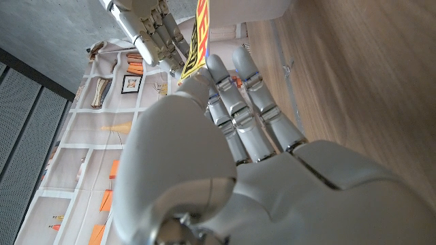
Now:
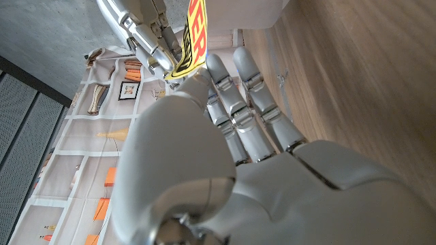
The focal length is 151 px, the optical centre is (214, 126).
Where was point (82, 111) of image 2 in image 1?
[86, 105]
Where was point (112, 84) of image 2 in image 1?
[115, 78]
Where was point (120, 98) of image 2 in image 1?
[123, 91]
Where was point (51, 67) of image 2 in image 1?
[54, 61]
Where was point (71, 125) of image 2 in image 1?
[76, 119]
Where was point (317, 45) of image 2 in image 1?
[326, 31]
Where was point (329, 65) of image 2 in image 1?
[338, 52]
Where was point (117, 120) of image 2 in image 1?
[120, 113]
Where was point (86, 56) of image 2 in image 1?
[88, 50]
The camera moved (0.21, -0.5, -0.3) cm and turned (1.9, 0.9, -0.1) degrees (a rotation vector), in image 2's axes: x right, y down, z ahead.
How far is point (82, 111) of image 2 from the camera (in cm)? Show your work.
Match in image 1: (86, 105)
Lens distortion: small
Without the rotation = (86, 105) rotated by (-1.9, -0.9, 0.1) degrees = (82, 110)
Parallax in y = 110 - 111 = -1 px, too small to triangulate
Depth by eye: about 70.6 cm
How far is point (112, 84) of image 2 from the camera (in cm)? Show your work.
Match in image 1: (115, 78)
Lens distortion: small
Without the rotation = (115, 78) rotated by (-1.9, -0.9, 0.1) degrees = (113, 83)
Parallax in x = 113 - 112 = 1 px, too small to triangulate
Depth by eye: about 76.5 cm
